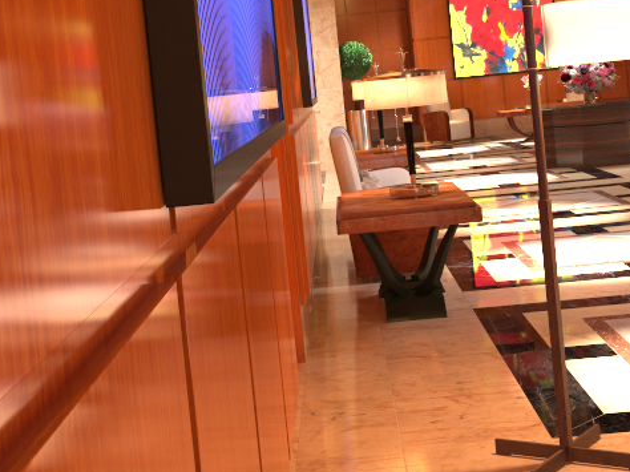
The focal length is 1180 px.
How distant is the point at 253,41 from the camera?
7.76ft

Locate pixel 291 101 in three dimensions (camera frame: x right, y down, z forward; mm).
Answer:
(-108, -626, 5463)

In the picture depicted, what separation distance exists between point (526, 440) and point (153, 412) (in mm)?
3032

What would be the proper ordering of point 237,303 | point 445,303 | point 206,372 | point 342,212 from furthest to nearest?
point 445,303, point 342,212, point 237,303, point 206,372

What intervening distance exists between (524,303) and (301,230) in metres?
1.49

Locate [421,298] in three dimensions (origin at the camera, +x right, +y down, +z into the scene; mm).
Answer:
(563, 325, 6259)

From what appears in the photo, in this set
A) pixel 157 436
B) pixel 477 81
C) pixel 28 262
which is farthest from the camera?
pixel 477 81

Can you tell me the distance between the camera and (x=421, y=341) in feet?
18.6

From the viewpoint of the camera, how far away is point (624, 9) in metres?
3.49

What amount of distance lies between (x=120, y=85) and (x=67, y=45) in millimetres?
216

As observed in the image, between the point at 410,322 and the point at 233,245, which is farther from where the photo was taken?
the point at 410,322

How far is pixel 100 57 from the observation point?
1053 mm

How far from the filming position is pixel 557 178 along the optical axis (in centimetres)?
1283

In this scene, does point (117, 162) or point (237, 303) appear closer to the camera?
point (117, 162)

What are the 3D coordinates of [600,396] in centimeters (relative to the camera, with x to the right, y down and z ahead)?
(106, 59, 447)

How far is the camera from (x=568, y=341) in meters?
5.39

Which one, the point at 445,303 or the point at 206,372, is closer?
the point at 206,372

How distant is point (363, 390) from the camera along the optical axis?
4.88 m

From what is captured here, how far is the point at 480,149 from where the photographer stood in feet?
61.5

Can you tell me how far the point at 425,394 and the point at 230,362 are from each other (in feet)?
9.56

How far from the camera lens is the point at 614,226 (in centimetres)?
882

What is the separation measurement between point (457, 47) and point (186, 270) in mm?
21018

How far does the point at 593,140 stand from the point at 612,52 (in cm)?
1049
